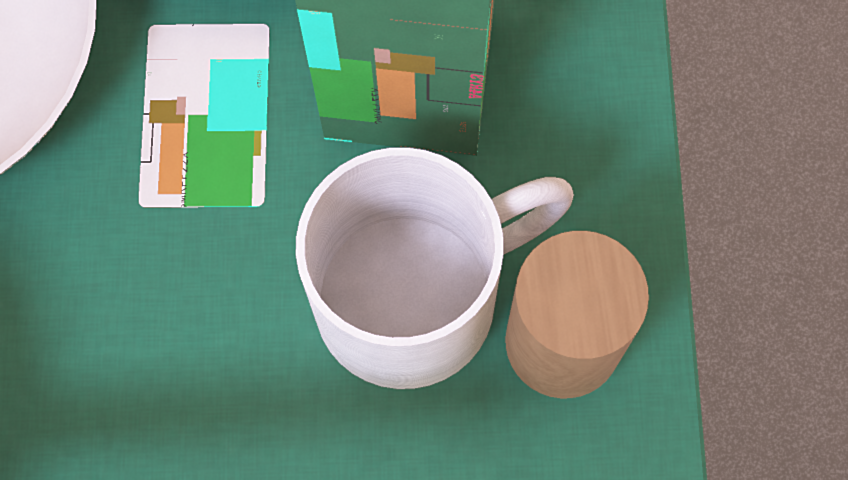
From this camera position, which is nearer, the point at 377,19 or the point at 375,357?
the point at 377,19

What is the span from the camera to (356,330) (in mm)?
493

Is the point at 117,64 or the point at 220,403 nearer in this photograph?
the point at 220,403

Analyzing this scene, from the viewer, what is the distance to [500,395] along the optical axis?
56.7cm

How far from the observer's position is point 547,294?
50.0 centimetres

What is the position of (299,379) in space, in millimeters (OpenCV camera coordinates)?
(-51, 58, 569)

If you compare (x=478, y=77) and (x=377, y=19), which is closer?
(x=377, y=19)

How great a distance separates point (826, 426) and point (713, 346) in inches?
5.49

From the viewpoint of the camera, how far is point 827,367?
143.7cm

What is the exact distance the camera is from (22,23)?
0.613 metres

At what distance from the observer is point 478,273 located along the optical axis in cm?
57.8

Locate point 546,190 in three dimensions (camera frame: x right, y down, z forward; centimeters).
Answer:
(4.6, -1.9, 52.1)

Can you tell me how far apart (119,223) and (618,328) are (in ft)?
0.738

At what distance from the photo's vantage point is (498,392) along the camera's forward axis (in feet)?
1.861

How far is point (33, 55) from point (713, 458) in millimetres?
979

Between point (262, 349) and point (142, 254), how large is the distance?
0.219 feet

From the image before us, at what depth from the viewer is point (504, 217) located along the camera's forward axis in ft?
1.699

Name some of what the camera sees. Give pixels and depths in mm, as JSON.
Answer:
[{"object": "mug", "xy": [412, 261], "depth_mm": 580}]
